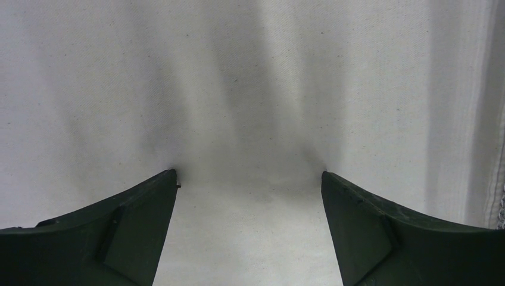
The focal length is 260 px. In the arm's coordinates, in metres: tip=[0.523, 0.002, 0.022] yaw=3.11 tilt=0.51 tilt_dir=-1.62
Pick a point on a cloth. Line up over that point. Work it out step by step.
Cloth: at (253, 93)
Spot straight below the gripper: (248, 175)
Gap right in the picture ≈ 0.003 m
Gap up in the picture ≈ 0.047 m
Picture right, in the arm's axes = (cos(yaw), sin(yaw)) = (cos(3.11), sin(3.11)) = (-1.000, 0.032)
Picture up, in the arm's axes = (-sin(yaw), cos(yaw)) = (-0.032, -1.000)
Move = gap right × picture right + gap up × picture up = 0.003 × (-1.000, 0.032) + 0.047 × (-0.032, -1.000) = (-0.005, -0.047) m
Target = tip + move = (0.523, 0.002) + (-0.005, -0.047) = (0.518, -0.045) m
Length of the move = √((-0.005)² + (-0.047)²) = 0.047 m
Lined up already (within 0.02 m)? 0.047 ≥ 0.02, so no
